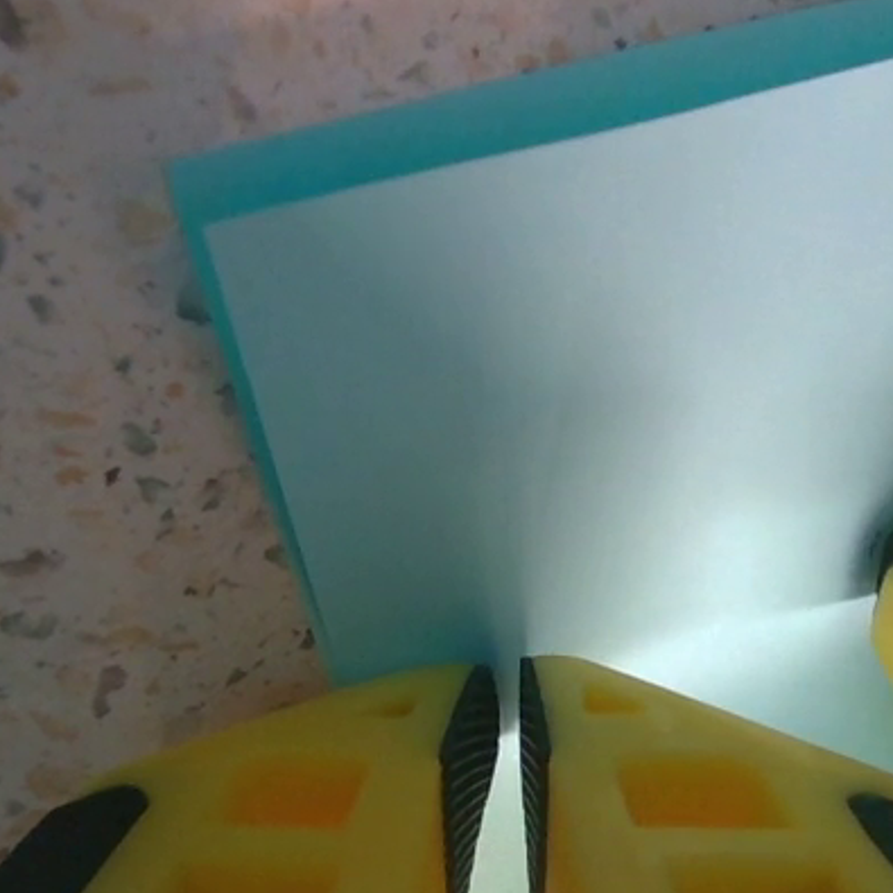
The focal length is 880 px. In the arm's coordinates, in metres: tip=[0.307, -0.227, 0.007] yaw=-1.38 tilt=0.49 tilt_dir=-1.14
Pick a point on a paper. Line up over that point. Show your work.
Paper: pixel (604, 342)
Where the gripper would land: (493, 697)
Error right in the picture ≈ 0.011 m
Error up in the picture ≈ 0.039 m
Picture right, in the arm's axes = (cos(yaw), sin(yaw)) = (cos(-1.38), sin(-1.38)) = (0.190, -0.982)
Picture up, in the arm's axes = (-sin(yaw), cos(yaw)) = (0.982, 0.190)
Move = error right · picture right + error up · picture up = 0.011 · (0.190, -0.982) + 0.039 · (0.982, 0.190) = (0.040, -0.003) m
Goal = tip + move = (0.307, -0.227) + (0.040, -0.003) = (0.347, -0.230) m
Distance to move = √(0.040² + (-0.003)²) = 0.040 m
Already lined up (within 0.02 m)? 0.040 ≥ 0.02, so no
